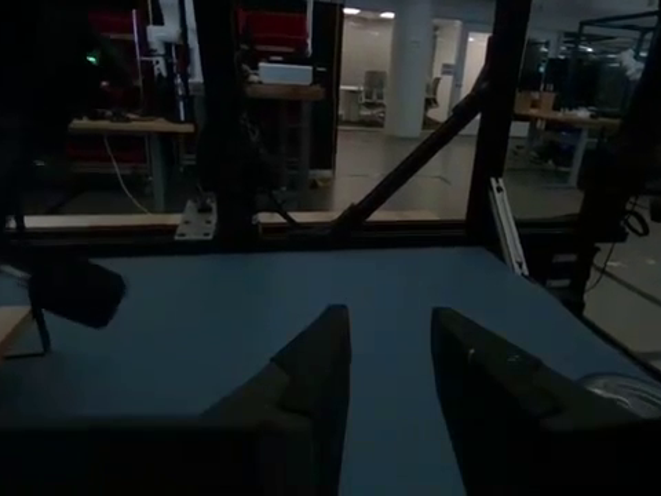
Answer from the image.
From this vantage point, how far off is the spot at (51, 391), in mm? About 340 mm
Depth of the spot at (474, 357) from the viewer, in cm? About 7.6 cm
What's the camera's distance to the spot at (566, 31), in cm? About 434.9 cm
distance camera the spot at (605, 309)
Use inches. About 92.2 in
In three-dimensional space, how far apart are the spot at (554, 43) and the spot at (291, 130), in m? About 3.186 m
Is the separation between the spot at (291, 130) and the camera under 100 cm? No
